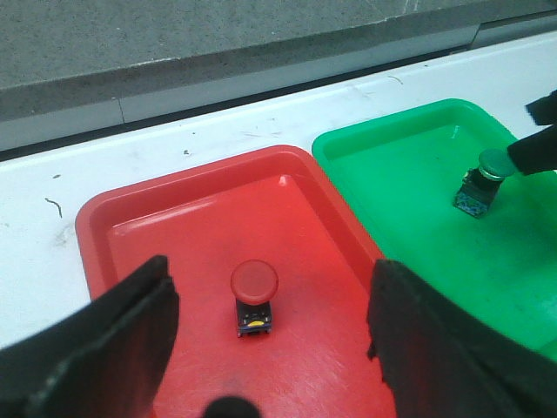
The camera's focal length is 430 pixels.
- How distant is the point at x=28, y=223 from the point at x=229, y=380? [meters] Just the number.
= 0.267
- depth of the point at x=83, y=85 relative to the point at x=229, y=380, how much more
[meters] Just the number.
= 0.115
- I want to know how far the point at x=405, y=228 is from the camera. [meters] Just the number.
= 0.477
